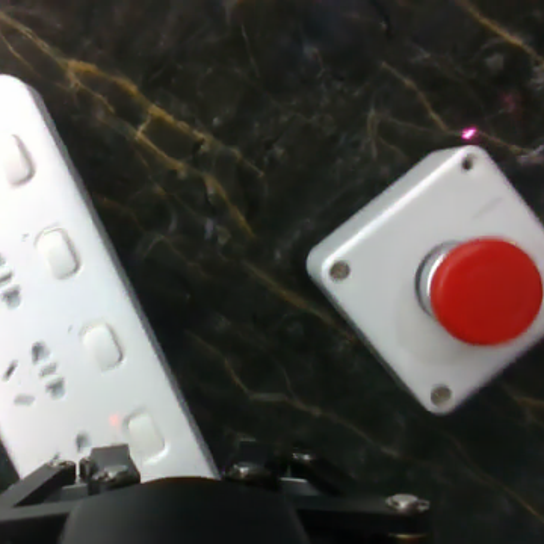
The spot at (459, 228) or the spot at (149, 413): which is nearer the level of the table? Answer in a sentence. The spot at (149, 413) is lower.
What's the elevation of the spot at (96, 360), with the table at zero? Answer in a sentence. Its height is 29 millimeters.
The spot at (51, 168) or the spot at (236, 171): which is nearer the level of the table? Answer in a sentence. The spot at (236, 171) is lower.
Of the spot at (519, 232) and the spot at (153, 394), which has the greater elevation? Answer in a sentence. It's the spot at (519, 232).
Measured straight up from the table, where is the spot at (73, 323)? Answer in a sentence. It's 29 millimeters up.
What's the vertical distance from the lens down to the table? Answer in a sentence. It's 308 millimeters up.
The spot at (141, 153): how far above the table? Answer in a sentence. It's 0 millimeters up.
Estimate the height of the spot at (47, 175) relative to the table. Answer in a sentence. It's 29 millimeters up.
